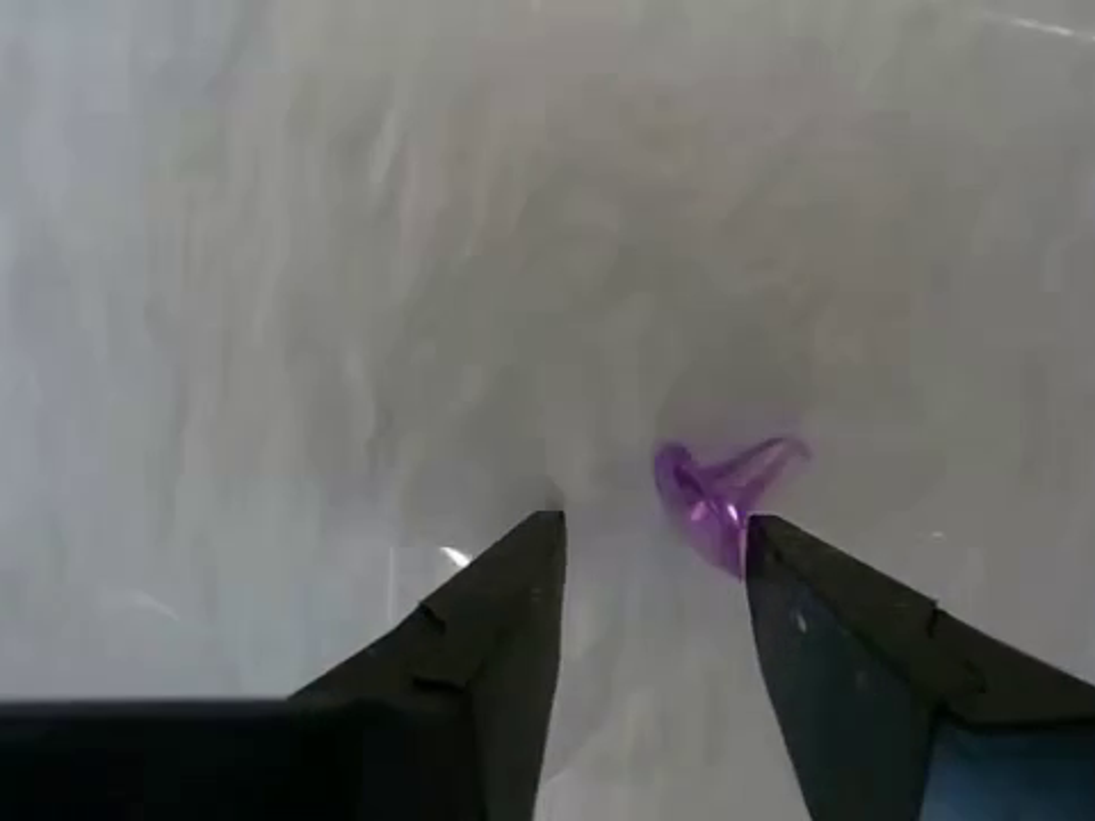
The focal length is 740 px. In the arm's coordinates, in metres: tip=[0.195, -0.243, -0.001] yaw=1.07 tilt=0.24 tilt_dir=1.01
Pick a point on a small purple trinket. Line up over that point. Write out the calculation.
Small purple trinket: pixel (726, 484)
Going straight down, the gripper lands at: (648, 534)
Gap right in the picture ≈ 0.012 m
Gap up in the picture ≈ 0.008 m
Picture right, in the arm's axes = (cos(yaw), sin(yaw)) = (cos(1.07), sin(1.07)) = (0.480, 0.877)
Picture up, in the arm's axes = (-sin(yaw), cos(yaw)) = (-0.877, 0.480)
Move = gap right * picture right + gap up * picture up = 0.012 * (0.480, 0.877) + 0.008 * (-0.877, 0.480) = (-0.001, 0.014) m
Target = tip + move = (0.195, -0.243) + (-0.001, 0.014) = (0.194, -0.229) m
Distance to move = sqrt((-0.001)^2 + 0.014^2) = 0.014 m
Lined up before moving (within 0.02 m)? 0.014 < 0.02, so yes
